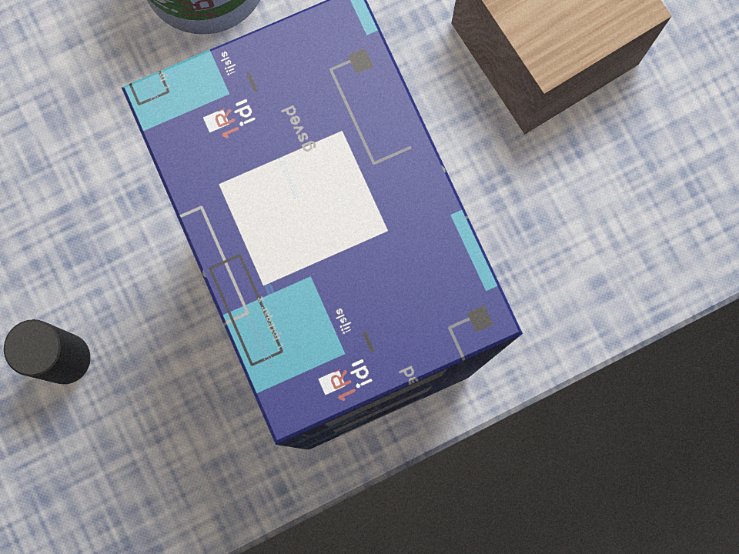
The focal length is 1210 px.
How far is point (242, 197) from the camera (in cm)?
28.6
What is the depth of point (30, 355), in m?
0.394
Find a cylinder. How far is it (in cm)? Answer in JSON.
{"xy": [46, 352], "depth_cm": 39.4}
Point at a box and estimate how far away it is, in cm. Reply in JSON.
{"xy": [322, 221], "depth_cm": 28.5}
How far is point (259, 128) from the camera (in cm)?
28.9
